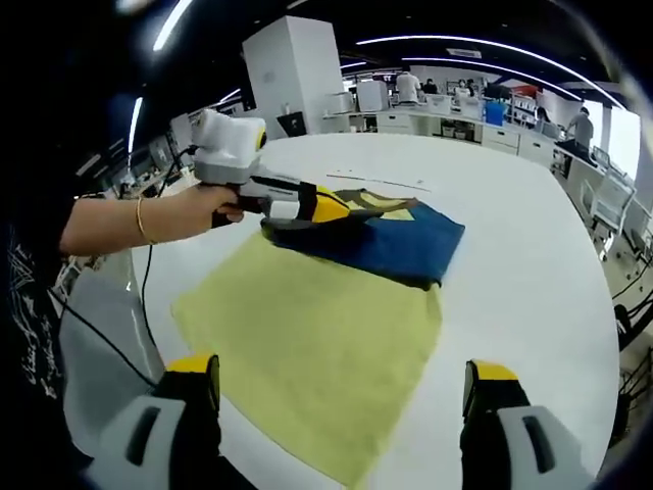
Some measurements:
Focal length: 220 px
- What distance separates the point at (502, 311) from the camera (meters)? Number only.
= 0.198
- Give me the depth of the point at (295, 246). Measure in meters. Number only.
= 0.347
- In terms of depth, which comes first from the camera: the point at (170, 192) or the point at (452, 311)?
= point at (452, 311)
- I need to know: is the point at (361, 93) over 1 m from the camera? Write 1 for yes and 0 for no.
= 1
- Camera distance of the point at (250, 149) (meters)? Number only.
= 0.174
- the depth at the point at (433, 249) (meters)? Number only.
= 0.282
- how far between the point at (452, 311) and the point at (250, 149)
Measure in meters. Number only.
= 0.276
